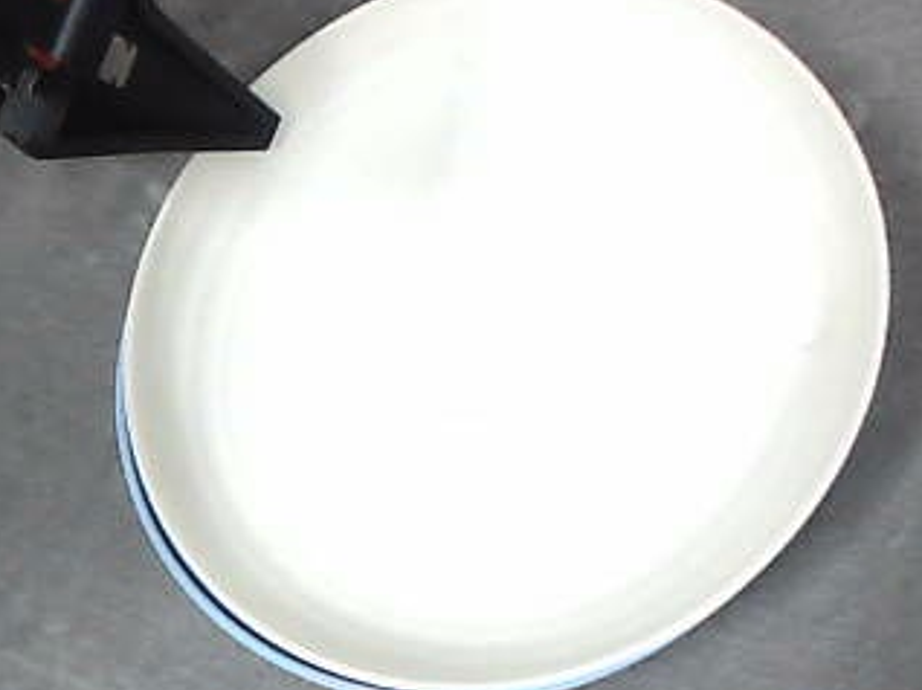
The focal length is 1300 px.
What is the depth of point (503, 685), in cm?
32.1
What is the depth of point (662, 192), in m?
0.363
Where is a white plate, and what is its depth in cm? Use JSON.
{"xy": [500, 363], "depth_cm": 36.5}
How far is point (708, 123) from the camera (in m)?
0.355
